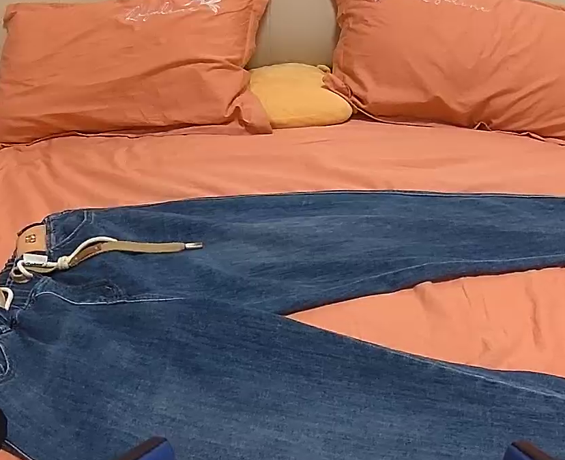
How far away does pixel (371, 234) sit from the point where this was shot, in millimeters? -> roughly 667 millimeters
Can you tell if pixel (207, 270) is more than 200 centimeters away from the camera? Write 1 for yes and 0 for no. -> 0
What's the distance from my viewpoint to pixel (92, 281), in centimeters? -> roughly 59.7 centimeters
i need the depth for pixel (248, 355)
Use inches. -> roughly 19.3 inches
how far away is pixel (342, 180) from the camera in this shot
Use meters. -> roughly 0.806 meters
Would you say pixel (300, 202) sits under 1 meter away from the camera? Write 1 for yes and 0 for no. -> 1
